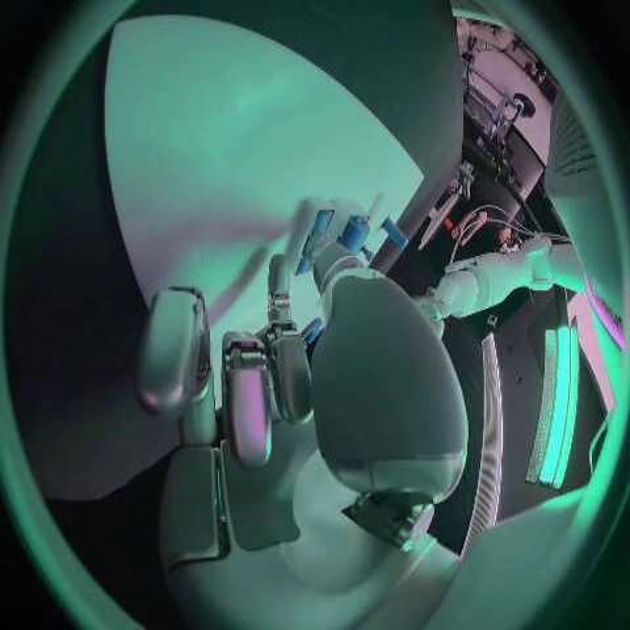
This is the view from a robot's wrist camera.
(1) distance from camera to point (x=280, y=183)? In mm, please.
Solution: 93
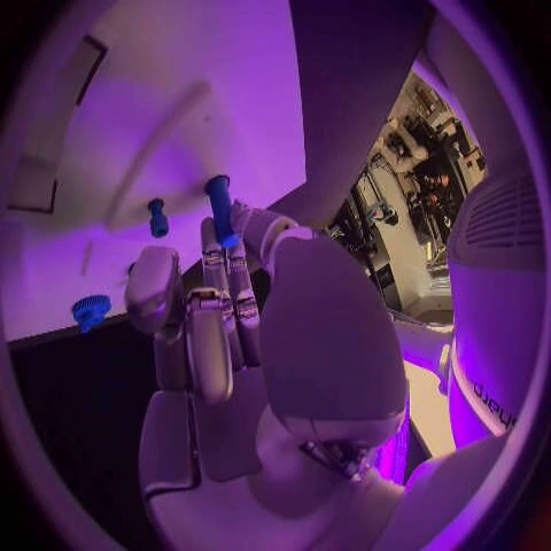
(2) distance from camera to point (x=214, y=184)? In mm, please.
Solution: 106
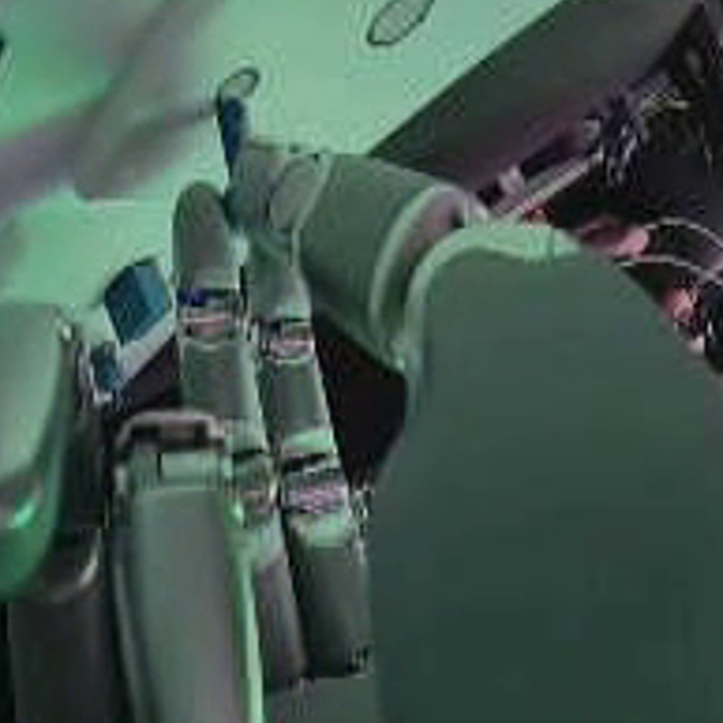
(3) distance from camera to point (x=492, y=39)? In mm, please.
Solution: 201
